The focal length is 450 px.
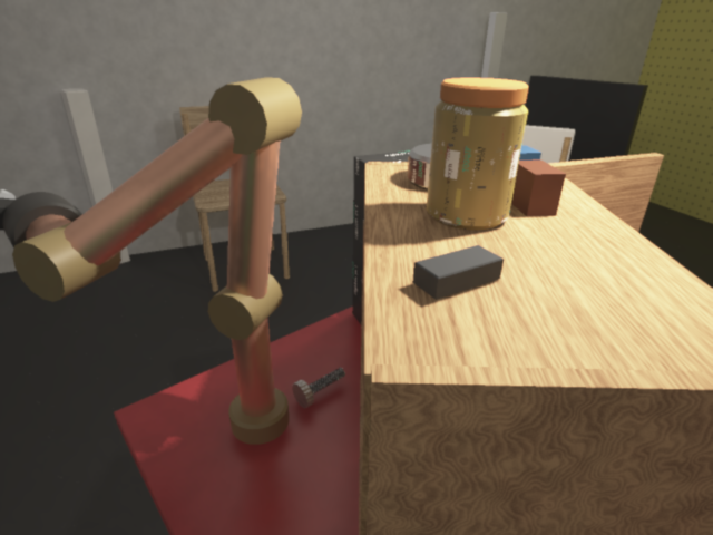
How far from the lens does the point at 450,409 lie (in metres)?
0.23

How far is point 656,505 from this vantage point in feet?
0.85

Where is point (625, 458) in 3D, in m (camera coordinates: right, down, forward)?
(0.144, 0.103, 0.242)

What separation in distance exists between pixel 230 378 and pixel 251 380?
160 millimetres

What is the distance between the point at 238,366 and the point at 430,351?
1.187 ft

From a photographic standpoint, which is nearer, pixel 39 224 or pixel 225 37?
pixel 39 224

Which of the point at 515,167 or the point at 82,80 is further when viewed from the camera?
the point at 82,80

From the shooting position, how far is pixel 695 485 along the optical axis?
9.90 inches

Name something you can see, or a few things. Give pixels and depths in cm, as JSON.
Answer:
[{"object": "bolt", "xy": [306, 391], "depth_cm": 62.6}, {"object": "jar", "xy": [476, 152], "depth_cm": 35.4}, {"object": "block", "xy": [457, 271], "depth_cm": 28.8}]

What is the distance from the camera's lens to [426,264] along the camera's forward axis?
0.969ft

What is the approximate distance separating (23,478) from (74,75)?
1.84m

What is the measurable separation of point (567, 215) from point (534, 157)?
10.2 centimetres

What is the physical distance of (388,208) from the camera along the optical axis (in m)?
0.43

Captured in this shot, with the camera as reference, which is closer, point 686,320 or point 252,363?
point 686,320

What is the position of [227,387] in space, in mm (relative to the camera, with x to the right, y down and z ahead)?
(-193, 180, 678)

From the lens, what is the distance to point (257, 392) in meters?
0.56

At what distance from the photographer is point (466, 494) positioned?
0.848ft

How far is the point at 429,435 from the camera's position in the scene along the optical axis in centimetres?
23.7
